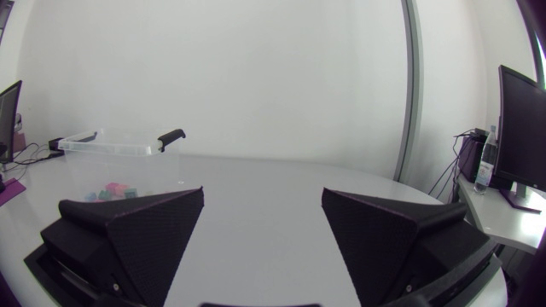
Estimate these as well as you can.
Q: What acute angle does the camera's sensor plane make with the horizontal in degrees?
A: roughly 74 degrees
